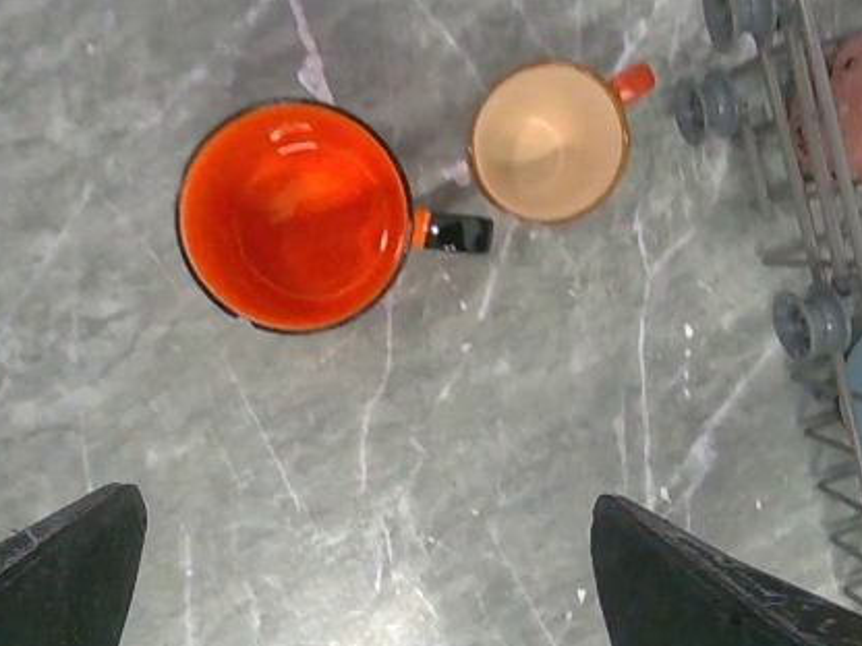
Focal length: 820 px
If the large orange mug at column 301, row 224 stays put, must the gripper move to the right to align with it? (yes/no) No.
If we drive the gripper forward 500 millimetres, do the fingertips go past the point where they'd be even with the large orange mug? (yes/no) Yes.
